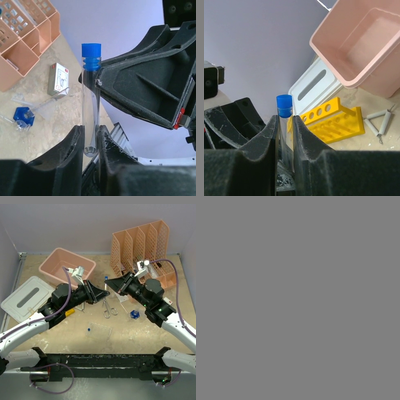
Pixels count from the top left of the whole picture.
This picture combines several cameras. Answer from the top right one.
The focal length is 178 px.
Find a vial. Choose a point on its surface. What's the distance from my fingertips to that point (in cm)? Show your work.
Where the fingertips would meet: pixel (286, 119), depth ≈ 15.0 cm
Vial: pixel (284, 107), depth ≈ 14.0 cm
Ahead = object depth - fingertip depth = 14.0 - 15.0 = -1.0 cm
Right of the fingertips ≈ -0.1 cm
Down from the fingertips ≈ -1.0 cm
Total distance = √(ahead² + right² + down²) = √((-1.0)² + (-0.1)² + (-1.0)²) = 1.4 cm
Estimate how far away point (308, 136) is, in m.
0.096
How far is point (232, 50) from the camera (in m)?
0.698
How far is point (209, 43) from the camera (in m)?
0.657
